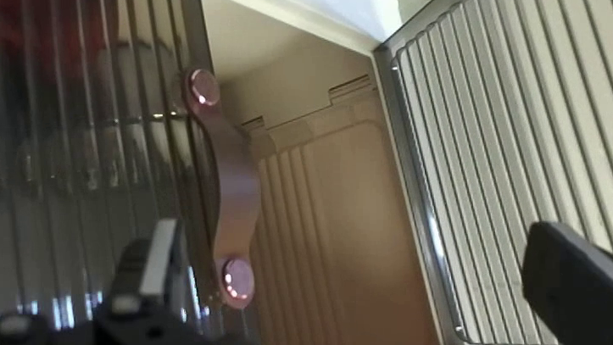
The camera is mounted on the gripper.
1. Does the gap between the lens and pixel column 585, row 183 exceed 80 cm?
No
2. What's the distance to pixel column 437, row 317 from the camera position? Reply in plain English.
41.0 cm, roughly.
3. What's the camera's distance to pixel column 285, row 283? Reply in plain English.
It's roughly 50.7 cm from the lens.
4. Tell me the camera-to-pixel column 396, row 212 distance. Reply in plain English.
Estimated at 44.5 cm.
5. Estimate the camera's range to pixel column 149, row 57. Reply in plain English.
Roughly 24.6 cm from the viewpoint.
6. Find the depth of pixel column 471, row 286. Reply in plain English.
It's 38.9 cm away.
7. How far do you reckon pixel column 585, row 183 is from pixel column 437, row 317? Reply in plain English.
That's roughly 13.9 cm.
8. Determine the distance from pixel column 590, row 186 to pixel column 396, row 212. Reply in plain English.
Roughly 15.3 cm in a straight line.
